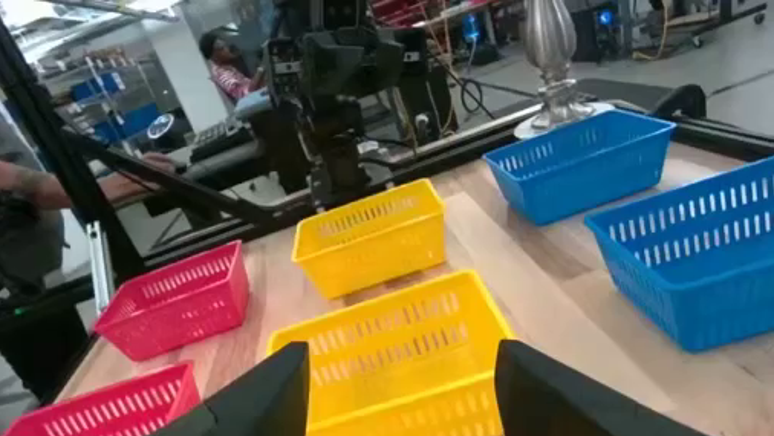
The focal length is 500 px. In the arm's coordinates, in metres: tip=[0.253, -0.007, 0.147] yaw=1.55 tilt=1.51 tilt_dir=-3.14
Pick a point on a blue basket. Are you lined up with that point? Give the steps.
Blue basket: pixel (721, 250)
Where the gripper would land if lowered straight down: below the image
Offset right in the image ≈ 0.220 m
Offset up in the image ≈ 0.246 m
Image right, in the arm's axes = (cos(yaw), sin(yaw)) = (cos(1.55), sin(1.55)) = (0.021, 1.000)
Image up, in the arm's axes = (-sin(yaw), cos(yaw)) = (-1.000, 0.021)
Move = offset right · image right + offset up · image up = 0.220 · (0.021, 1.000) + 0.246 · (-1.000, 0.021) = (-0.241, 0.225) m
New position = tip + move = (0.253, -0.007) + (-0.241, 0.225) = (0.012, 0.218) m
Length of the move = √((-0.241)² + 0.225²) = 0.330 m
Lined up (within 0.02 m)? 0.330 ≥ 0.02, so no
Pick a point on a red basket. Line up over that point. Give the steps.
Red basket: pixel (179, 305)
Where the gripper would land if lowered straight down: below the image
Offset right in the image ≈ -0.240 m
Offset up in the image ≈ 0.365 m
Image right, in the arm's axes = (cos(yaw), sin(yaw)) = (cos(1.55), sin(1.55)) = (0.021, 1.000)
Image up, in the arm's axes = (-sin(yaw), cos(yaw)) = (-1.000, 0.021)
Move = offset right · image right + offset up · image up = -0.240 · (0.021, 1.000) + 0.365 · (-1.000, 0.021) = (-0.370, -0.232) m
New position = tip + move = (0.253, -0.007) + (-0.370, -0.232) = (-0.117, -0.239) m
Length of the move = √((-0.370)² + (-0.232)²) = 0.437 m
Lined up to begin with (within 0.02 m)? 0.437 ≥ 0.02, so no
